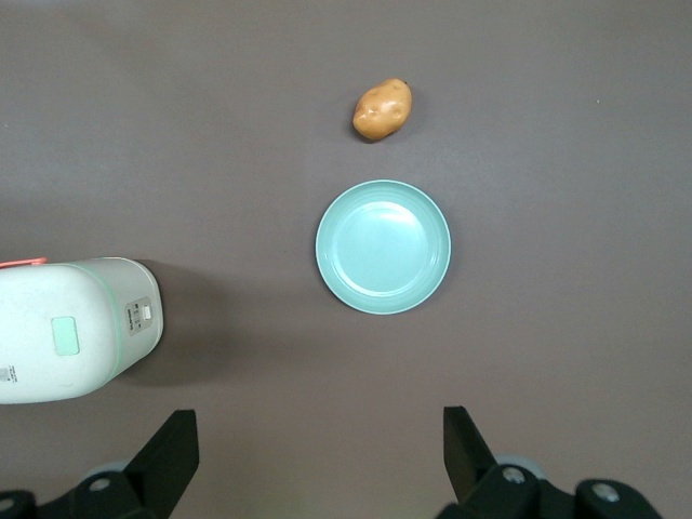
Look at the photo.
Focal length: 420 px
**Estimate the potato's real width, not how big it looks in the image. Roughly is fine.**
3 inches.

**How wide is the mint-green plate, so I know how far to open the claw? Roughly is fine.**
8 inches.

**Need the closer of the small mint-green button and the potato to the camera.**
The small mint-green button.

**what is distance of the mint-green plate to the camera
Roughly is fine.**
25 inches.

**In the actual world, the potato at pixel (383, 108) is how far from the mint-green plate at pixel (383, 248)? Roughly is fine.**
8 inches.

